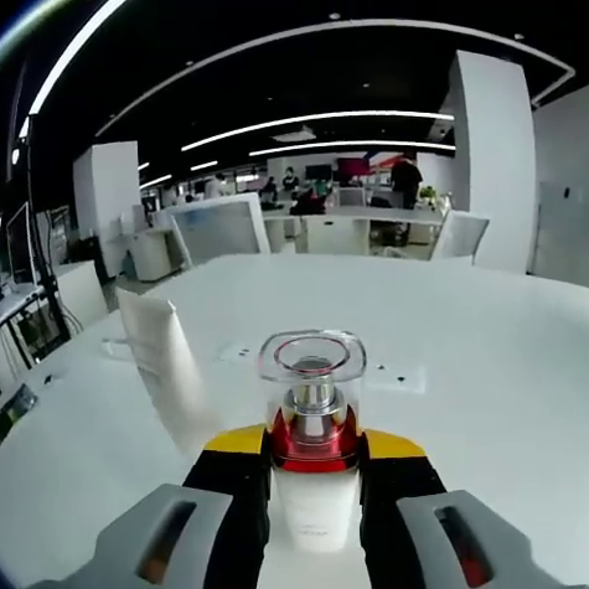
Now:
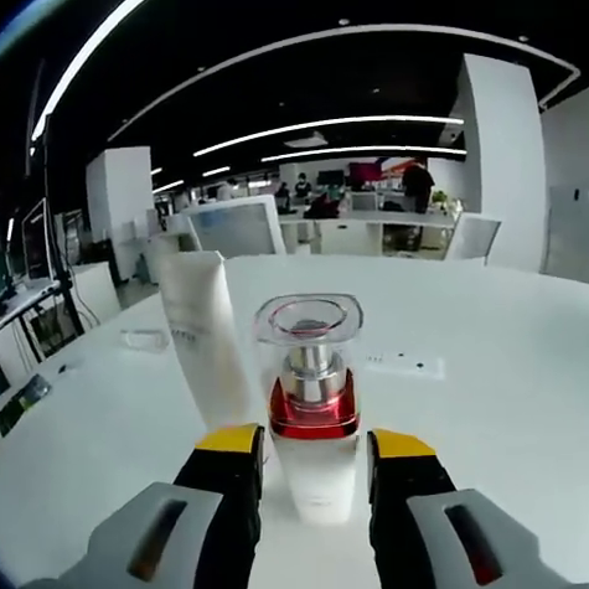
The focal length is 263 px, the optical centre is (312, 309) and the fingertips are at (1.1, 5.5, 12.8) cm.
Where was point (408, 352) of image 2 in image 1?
[393, 362]
